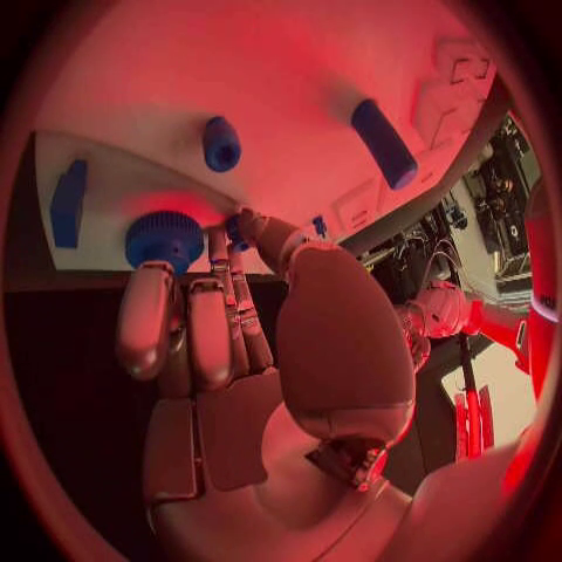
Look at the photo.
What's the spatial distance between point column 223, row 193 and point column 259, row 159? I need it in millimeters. 31 millimetres
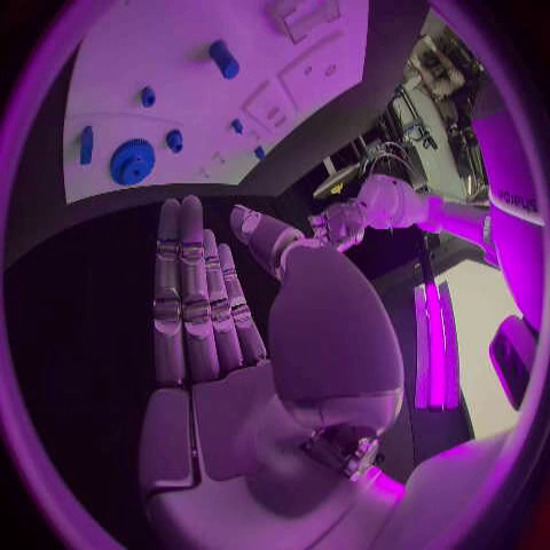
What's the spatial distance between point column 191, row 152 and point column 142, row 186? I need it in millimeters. 93 millimetres
